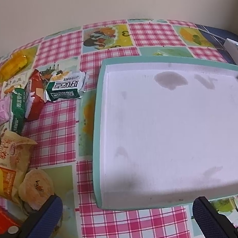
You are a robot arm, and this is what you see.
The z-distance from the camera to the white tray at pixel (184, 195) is 0.155 m.
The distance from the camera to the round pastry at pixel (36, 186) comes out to 0.150 m.
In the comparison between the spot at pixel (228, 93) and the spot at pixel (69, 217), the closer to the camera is the spot at pixel (69, 217).
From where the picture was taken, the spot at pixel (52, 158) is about 0.199 m away.
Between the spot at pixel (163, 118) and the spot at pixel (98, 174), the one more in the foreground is the spot at pixel (98, 174).
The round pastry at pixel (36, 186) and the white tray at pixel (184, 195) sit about 0.174 m from each other.
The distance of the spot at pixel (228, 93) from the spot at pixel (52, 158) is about 0.317 m.
